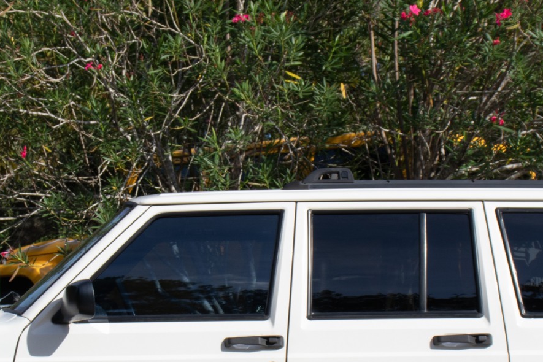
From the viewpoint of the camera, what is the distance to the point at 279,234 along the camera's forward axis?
18.3 feet

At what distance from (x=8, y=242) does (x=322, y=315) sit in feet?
14.5

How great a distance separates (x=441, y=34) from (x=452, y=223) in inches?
84.2

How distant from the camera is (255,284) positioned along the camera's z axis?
5.49 m

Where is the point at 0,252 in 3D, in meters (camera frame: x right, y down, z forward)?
(-2.05, 0.54, 9.04)

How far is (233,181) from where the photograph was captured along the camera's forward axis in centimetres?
800

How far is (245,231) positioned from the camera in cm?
561

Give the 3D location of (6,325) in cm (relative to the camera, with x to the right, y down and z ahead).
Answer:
(-120, 65, 537)

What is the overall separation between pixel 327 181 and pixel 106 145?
2229 mm

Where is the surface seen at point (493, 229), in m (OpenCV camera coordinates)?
(1.03, 0.23, 5.65)

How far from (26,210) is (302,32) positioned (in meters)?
2.61

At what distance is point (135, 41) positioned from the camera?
804 cm

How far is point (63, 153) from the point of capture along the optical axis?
8507 millimetres

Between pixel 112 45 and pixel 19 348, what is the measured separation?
10.1ft

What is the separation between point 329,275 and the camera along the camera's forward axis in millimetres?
5527

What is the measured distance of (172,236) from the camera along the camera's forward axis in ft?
18.2

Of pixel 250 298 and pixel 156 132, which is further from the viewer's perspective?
pixel 156 132

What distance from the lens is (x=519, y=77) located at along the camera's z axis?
7391 mm

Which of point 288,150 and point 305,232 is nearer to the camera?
point 305,232

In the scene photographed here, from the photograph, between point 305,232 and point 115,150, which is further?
point 115,150

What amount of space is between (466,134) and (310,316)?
2.88 metres
